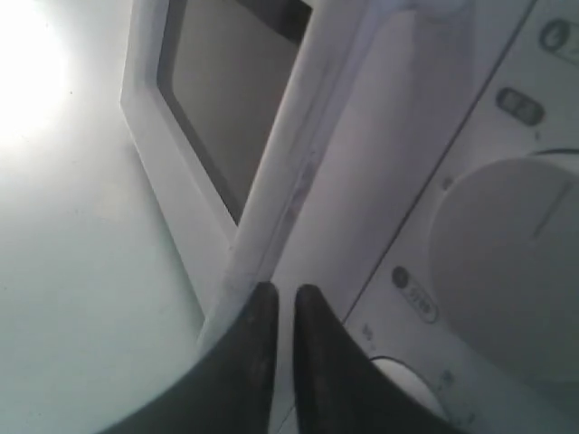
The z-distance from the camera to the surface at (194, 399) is 6.8 cm.
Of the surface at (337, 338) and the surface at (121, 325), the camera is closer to the surface at (337, 338).
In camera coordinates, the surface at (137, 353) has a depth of 24.9 cm.
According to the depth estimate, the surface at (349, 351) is 8.5 cm from the camera.
